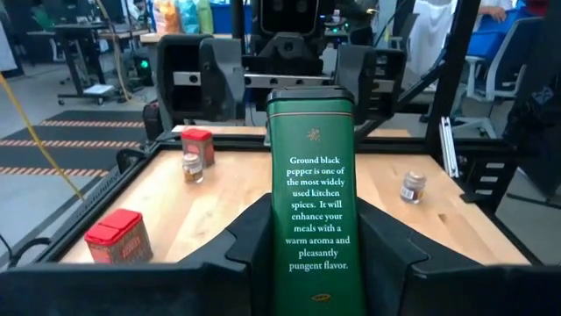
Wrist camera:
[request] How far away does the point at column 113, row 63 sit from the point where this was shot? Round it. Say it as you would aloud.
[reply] Four hundred twenty-six centimetres.
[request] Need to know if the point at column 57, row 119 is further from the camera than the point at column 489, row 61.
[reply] Yes.
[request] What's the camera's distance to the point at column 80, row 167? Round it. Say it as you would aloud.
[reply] Two hundred thirty-four centimetres.
